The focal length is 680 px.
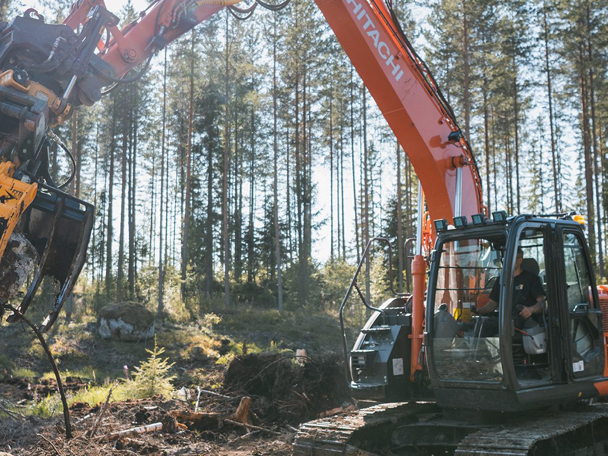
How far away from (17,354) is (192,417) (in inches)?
364

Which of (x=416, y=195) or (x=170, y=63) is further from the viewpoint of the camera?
(x=416, y=195)

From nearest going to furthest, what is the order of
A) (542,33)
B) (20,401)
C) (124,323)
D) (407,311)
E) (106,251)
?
1. (407,311)
2. (20,401)
3. (124,323)
4. (542,33)
5. (106,251)

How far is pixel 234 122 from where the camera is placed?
3306 cm

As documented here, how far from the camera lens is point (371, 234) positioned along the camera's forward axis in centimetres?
3562

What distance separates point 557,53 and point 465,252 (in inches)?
910

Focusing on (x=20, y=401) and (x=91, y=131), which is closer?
(x=20, y=401)

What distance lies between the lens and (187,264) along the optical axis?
28.5 metres

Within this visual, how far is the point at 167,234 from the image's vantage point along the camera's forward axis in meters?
43.5

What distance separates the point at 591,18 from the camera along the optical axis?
990 inches

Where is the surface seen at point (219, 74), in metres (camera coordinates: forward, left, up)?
(26.88, 3.38, 6.08)

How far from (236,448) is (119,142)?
88.6 feet

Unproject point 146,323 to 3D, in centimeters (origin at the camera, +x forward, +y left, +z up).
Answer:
(1756, 407, -246)

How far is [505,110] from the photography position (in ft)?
92.9

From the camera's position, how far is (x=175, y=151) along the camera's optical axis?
34.4 meters

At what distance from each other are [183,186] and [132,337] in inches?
688

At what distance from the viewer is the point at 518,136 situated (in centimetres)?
3009

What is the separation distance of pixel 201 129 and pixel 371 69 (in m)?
24.2

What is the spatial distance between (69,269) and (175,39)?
2462 mm

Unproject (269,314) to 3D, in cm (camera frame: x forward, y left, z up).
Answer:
(2483, 128, -314)

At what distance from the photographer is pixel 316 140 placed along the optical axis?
31.8 metres

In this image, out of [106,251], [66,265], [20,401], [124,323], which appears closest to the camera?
[66,265]

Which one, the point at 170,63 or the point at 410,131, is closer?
the point at 410,131
